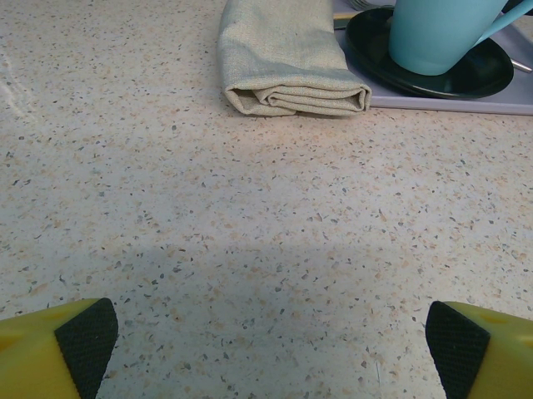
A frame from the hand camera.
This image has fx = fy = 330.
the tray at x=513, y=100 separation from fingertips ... 31 cm
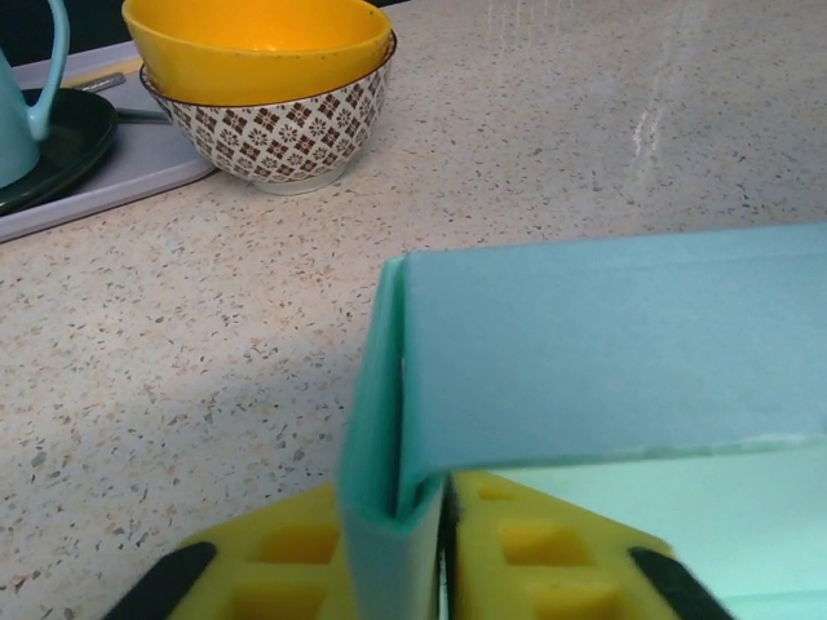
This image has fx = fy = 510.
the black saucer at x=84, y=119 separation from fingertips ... 31 cm
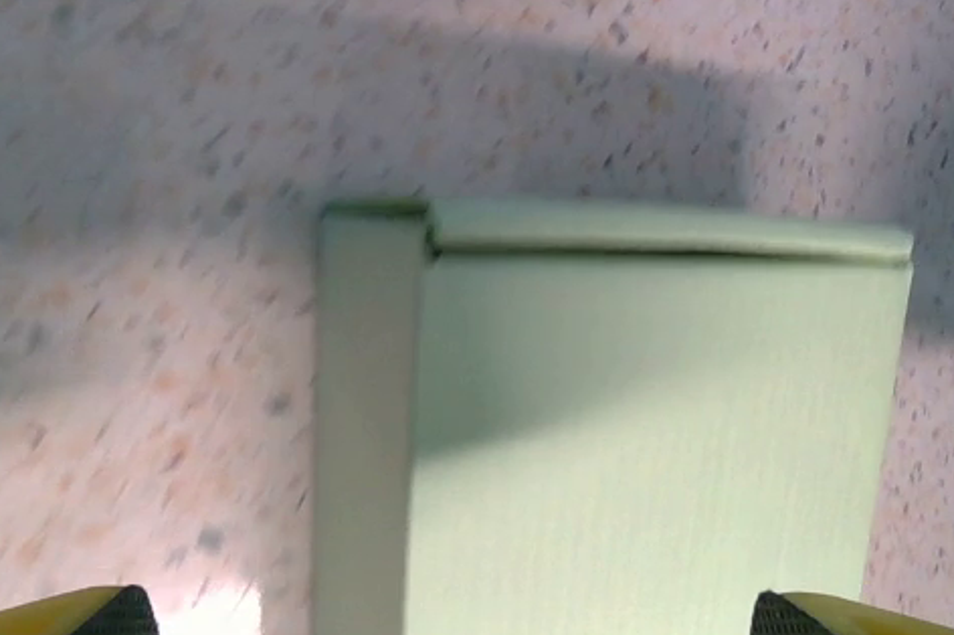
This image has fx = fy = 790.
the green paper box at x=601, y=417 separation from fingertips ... 4 cm
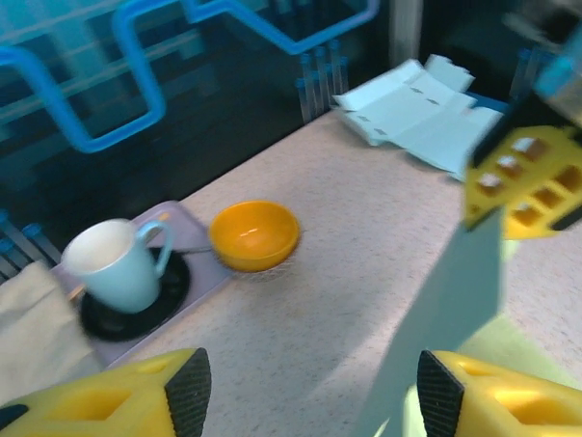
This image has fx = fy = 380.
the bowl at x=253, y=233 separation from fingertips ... 43 cm
